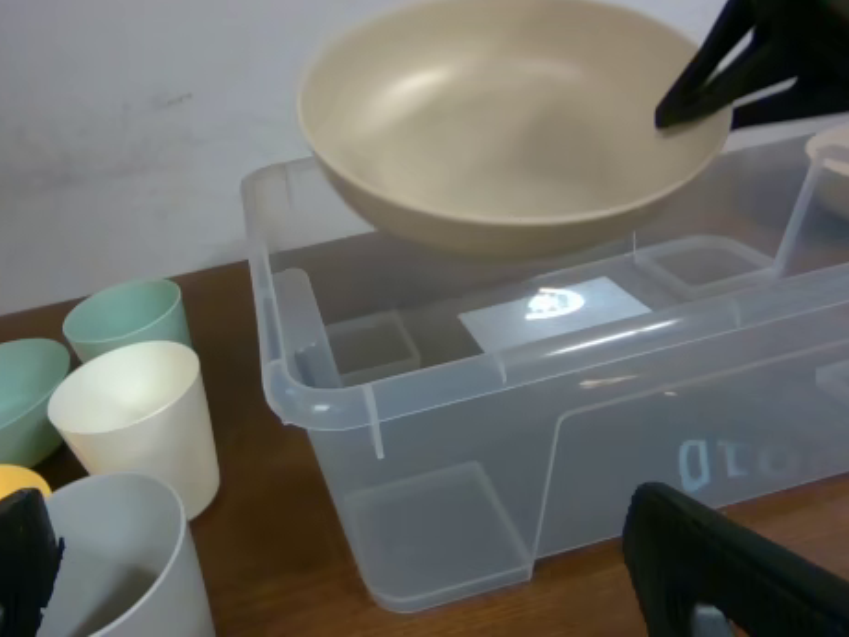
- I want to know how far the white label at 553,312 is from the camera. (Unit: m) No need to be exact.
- 0.44 metres
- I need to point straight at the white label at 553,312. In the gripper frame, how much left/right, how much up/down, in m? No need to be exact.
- 0.15 metres to the right / 0.13 metres down
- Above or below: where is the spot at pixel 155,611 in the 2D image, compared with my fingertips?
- below
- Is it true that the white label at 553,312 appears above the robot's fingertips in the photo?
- yes
